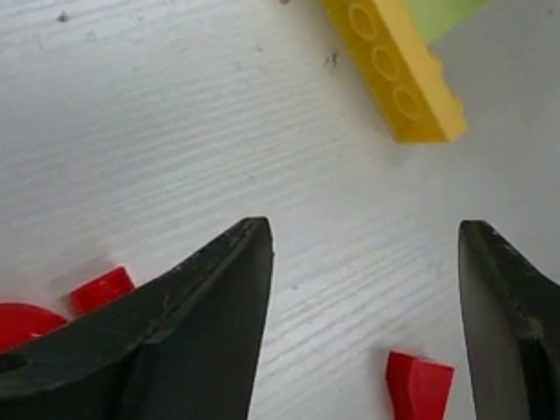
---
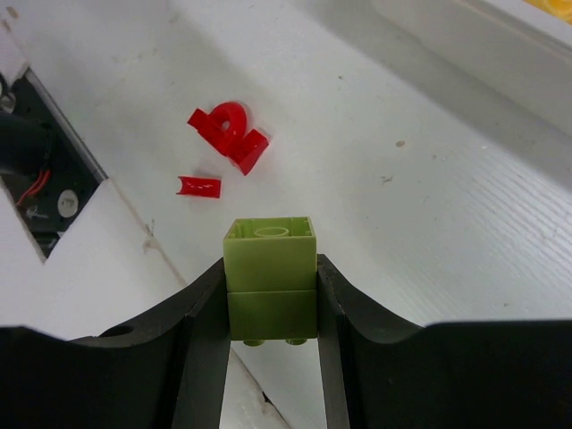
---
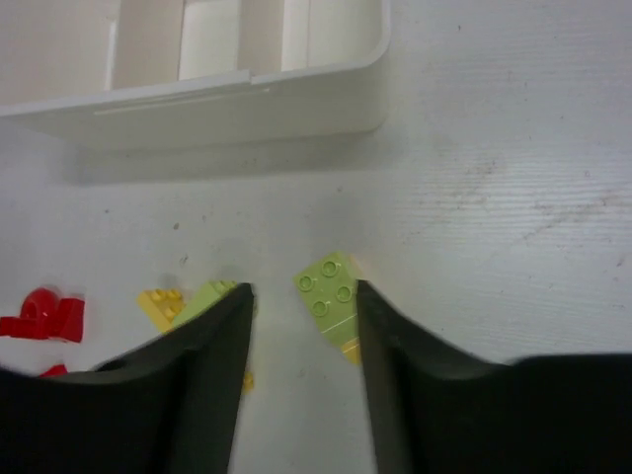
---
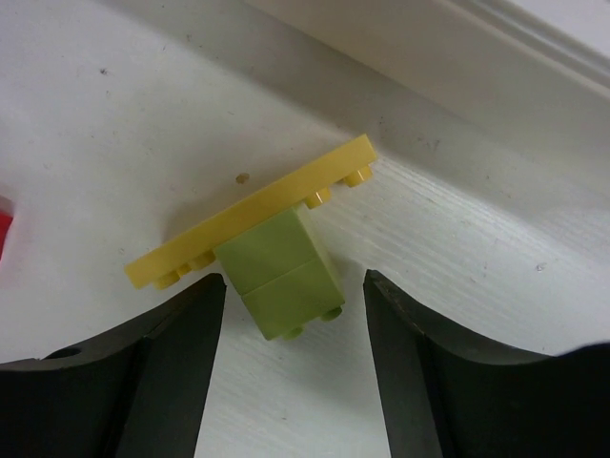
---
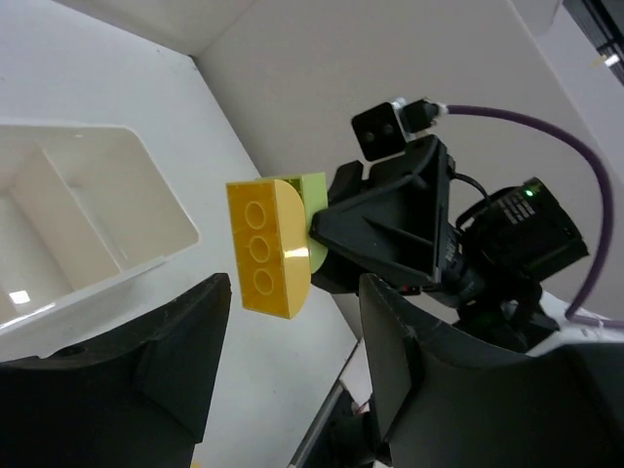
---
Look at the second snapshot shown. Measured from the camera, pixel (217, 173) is 305 millimetres away.
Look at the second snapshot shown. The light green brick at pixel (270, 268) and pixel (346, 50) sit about 211 millimetres from each other.
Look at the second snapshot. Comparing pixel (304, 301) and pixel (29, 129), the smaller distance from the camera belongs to pixel (304, 301).
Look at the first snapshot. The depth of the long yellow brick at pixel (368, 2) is 219 millimetres.
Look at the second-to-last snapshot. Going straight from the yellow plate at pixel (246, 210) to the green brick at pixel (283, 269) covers 24 millimetres.
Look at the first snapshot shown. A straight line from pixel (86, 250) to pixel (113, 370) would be 146 millimetres long.
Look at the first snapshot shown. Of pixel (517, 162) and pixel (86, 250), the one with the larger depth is pixel (517, 162).
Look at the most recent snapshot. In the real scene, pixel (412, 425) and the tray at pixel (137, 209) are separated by 384 millimetres, point to point.
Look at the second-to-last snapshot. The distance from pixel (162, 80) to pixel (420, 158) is 108 millimetres.
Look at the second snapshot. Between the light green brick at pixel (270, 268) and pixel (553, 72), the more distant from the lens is pixel (553, 72).
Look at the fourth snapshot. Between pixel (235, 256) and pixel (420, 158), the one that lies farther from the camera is pixel (420, 158).
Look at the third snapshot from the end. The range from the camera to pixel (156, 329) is 291 millimetres.
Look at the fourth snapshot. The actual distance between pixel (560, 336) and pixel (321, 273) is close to 114 millimetres.
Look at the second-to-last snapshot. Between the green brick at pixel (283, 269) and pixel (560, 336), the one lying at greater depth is pixel (560, 336).
